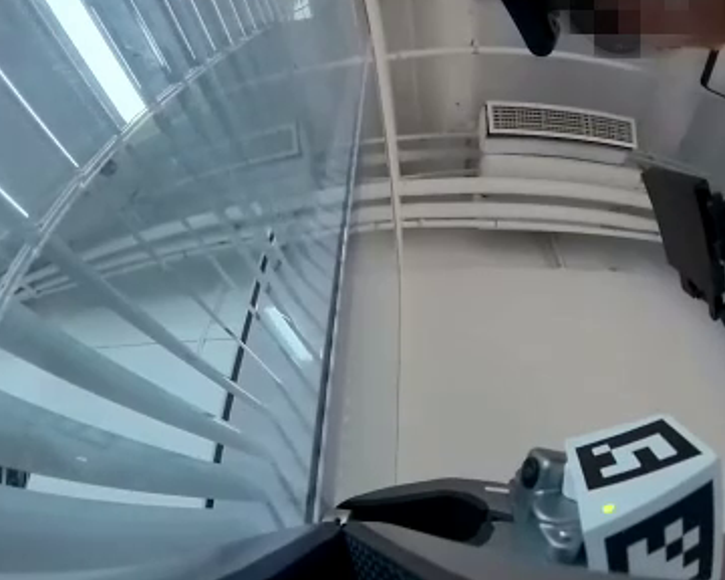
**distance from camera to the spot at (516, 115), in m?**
Roughly 1.409m

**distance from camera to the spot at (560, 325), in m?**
Roughly 1.601m

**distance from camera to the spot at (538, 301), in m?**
Roughly 1.708m

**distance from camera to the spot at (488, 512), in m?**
Roughly 0.136m

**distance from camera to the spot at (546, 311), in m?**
Roughly 1.662m

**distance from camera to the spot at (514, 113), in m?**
Roughly 1.407m

